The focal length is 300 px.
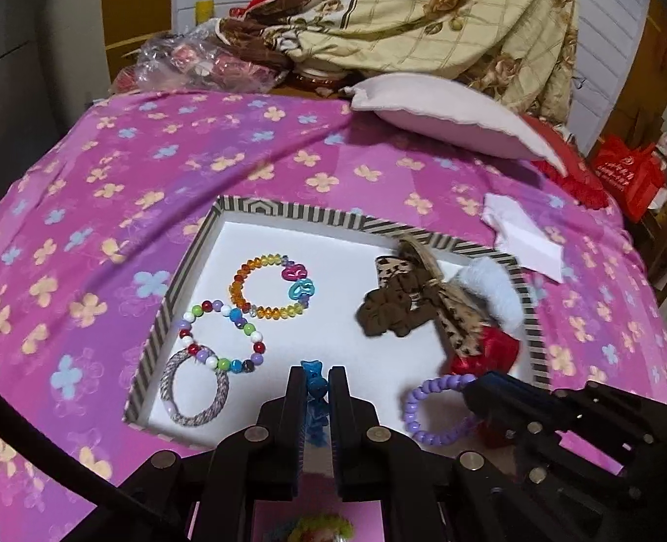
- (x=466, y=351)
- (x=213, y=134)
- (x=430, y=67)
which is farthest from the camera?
(x=430, y=67)

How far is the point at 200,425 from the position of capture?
7.15 inches

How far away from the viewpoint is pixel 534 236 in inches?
14.24

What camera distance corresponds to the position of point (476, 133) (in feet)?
1.42

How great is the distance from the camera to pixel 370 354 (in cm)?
24.1

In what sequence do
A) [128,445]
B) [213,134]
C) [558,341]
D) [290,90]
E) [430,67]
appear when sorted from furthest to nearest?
[290,90] > [430,67] > [213,134] > [558,341] > [128,445]

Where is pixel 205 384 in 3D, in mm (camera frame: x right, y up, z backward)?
(-97, -85, -202)

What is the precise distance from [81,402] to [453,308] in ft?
1.08

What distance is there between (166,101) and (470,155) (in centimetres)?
64.6

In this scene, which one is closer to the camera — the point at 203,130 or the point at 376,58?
the point at 203,130

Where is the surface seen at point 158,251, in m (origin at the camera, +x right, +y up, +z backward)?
(-0.180, 0.023, -0.274)

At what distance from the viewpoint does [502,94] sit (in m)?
0.75

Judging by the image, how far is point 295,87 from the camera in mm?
707

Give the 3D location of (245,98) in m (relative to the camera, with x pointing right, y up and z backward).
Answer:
(-0.182, 0.377, -0.553)

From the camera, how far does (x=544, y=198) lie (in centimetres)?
45.4

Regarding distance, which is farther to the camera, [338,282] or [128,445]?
[338,282]

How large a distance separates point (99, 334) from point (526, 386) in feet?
1.06

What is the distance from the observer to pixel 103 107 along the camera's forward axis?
0.46m

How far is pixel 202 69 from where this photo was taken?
634mm

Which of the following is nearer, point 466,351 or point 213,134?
point 466,351

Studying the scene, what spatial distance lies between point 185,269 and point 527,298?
1.084 feet

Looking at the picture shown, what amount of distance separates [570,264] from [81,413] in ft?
2.14

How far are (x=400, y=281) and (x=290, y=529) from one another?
22.1cm
